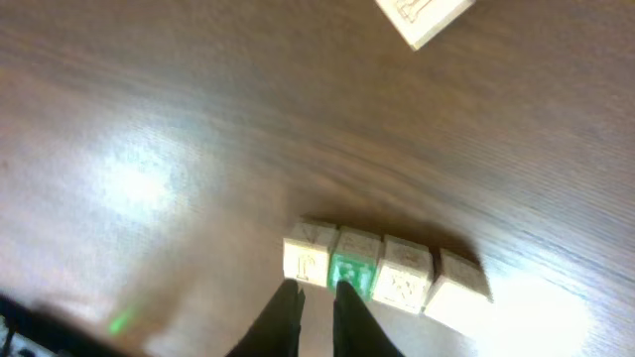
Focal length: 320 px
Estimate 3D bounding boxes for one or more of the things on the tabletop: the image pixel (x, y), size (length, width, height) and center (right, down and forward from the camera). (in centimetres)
white wooden block: [459, 299]; [3.8, 3.4, 3.0]; [9.0, 7.1, 20.6] cm

